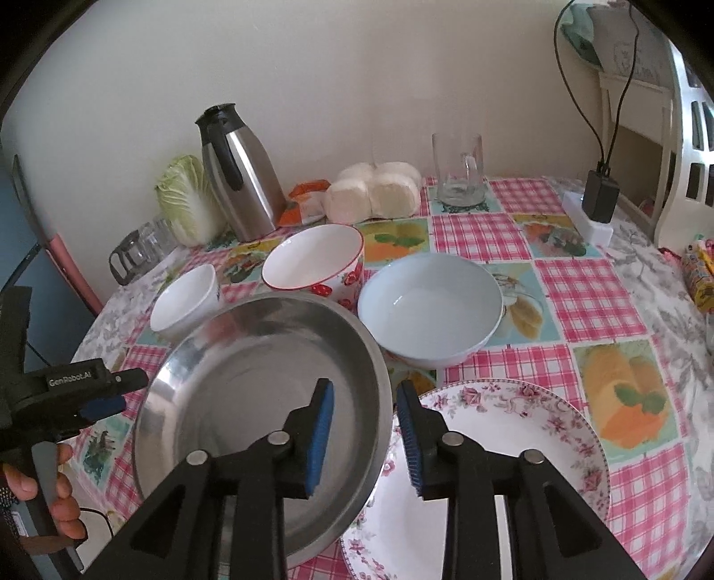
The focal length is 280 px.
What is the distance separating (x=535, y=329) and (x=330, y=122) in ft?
1.771

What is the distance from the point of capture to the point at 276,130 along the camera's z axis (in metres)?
0.488

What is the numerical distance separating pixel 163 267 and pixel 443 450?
0.711 m

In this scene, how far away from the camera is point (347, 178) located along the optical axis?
0.389m

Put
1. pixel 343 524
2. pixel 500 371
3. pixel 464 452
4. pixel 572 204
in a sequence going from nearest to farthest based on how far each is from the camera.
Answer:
pixel 464 452, pixel 343 524, pixel 500 371, pixel 572 204

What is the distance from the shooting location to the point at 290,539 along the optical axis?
0.122 m

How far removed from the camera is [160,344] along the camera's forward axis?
1.112ft

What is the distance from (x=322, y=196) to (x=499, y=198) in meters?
0.314

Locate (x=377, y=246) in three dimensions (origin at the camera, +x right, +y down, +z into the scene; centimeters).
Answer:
(2.1, -9.1, 36.0)

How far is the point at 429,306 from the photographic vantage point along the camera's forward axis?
0.235 metres

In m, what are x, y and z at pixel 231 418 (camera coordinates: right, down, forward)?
(-0.109, 0.087, 0.199)

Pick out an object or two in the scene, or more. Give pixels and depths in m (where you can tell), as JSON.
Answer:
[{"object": "glass mug", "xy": [459, 172]}, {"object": "small white bowl", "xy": [184, 297], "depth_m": 0.338}, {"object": "pale blue bowl", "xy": [431, 308], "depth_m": 0.234}, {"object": "napa cabbage", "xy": [187, 201], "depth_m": 0.443}, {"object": "steel thermos jug", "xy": [238, 174], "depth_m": 0.359}, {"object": "flower-patterned white plate", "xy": [537, 424], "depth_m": 0.157}]

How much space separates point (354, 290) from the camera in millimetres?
273

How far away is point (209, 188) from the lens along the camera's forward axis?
470mm

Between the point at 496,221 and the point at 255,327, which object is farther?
the point at 496,221

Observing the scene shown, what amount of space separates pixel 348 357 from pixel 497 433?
4.88 inches

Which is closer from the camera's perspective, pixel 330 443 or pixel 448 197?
pixel 330 443

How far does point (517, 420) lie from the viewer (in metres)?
0.165
